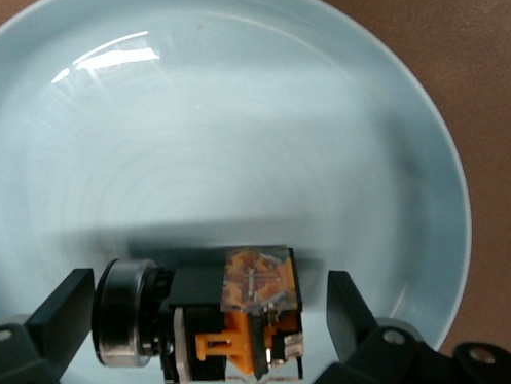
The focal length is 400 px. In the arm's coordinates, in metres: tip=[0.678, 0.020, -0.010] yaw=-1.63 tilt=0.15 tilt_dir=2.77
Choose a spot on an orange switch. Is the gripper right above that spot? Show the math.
Orange switch: pixel (232, 317)
Where the gripper would land: (210, 292)
Error right in the image: about 0.011 m
Error up in the image: about 0.018 m, after correcting for the viewing angle (in raw pixels, the point is below the landing spot)
Image right, in the arm's axes = (cos(yaw), sin(yaw)) = (cos(-1.63), sin(-1.63)) = (-0.059, -0.998)
Image up, in the arm's axes = (-sin(yaw), cos(yaw)) = (0.998, -0.059)
Move = error right * image right + error up * image up = 0.011 * (-0.059, -0.998) + 0.018 * (0.998, -0.059) = (0.017, -0.012) m
New position = tip + move = (0.678, 0.020) + (0.017, -0.012) = (0.695, 0.008) m
Distance to move = sqrt(0.017^2 + (-0.012)^2) = 0.021 m
Lined up (within 0.02 m)? 0.021 >= 0.02, so no
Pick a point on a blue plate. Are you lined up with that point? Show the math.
Blue plate: pixel (212, 45)
Where the gripper would land: (210, 292)
Error right in the image: about 0.005 m
Error up in the image: about 0.098 m
Image right, in the arm's axes = (cos(yaw), sin(yaw)) = (cos(-1.63), sin(-1.63)) = (-0.059, -0.998)
Image up, in the arm's axes = (-sin(yaw), cos(yaw)) = (0.998, -0.059)
Move = error right * image right + error up * image up = 0.005 * (-0.059, -0.998) + 0.098 * (0.998, -0.059) = (0.098, -0.011) m
New position = tip + move = (0.678, 0.020) + (0.098, -0.011) = (0.776, 0.009) m
Distance to move = sqrt(0.098^2 + (-0.011)^2) = 0.099 m
Lined up (within 0.02 m)? 0.099 >= 0.02, so no
